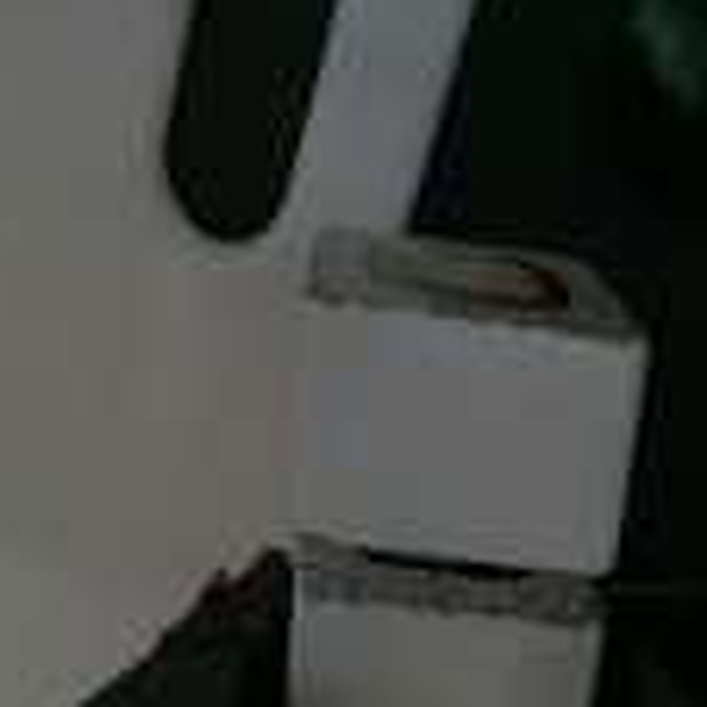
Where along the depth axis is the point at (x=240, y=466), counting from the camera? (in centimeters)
~18.0 cm
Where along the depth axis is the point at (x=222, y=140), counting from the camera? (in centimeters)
~16.6 cm
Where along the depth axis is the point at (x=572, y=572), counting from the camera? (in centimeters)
~10.2 cm
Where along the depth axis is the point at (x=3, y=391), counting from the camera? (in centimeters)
~17.9 cm
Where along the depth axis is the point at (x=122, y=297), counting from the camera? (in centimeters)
~17.3 cm
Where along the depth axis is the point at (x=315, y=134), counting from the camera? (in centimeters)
~16.4 cm
